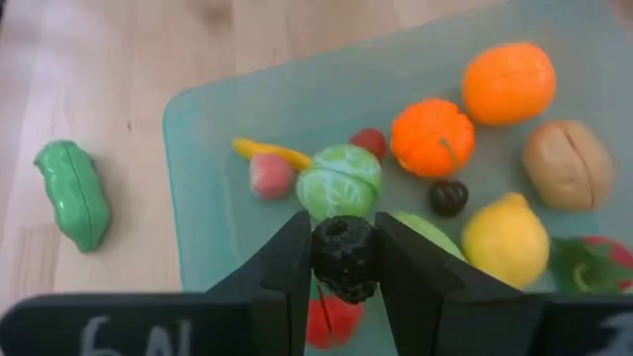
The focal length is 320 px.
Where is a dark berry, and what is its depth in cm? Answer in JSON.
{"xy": [343, 255], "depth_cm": 9.0}
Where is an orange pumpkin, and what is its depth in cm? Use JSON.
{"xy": [431, 130], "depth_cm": 19.7}
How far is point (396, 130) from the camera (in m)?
0.211
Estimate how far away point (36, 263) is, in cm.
23.4
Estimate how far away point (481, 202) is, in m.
0.217
